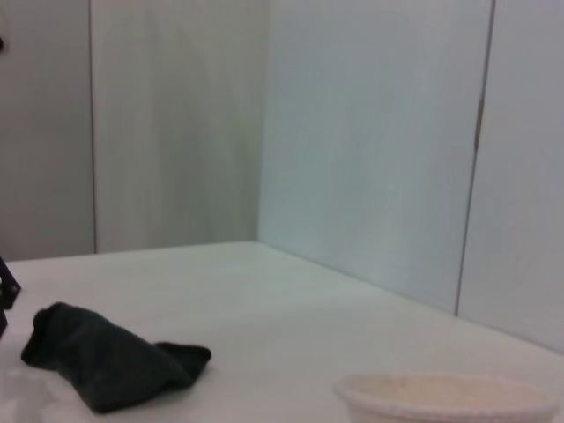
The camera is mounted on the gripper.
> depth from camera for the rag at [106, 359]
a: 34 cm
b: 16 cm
a
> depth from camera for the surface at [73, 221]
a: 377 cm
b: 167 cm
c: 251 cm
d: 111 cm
b
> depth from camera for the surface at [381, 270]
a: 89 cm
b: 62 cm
b
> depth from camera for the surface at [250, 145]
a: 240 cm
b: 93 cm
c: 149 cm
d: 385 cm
b
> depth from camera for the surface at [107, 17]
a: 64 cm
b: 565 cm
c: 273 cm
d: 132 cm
d
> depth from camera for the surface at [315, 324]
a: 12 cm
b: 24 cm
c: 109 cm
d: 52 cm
d
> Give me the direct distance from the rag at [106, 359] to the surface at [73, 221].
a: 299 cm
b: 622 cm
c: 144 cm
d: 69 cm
c
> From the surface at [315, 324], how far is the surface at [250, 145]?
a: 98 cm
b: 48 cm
b
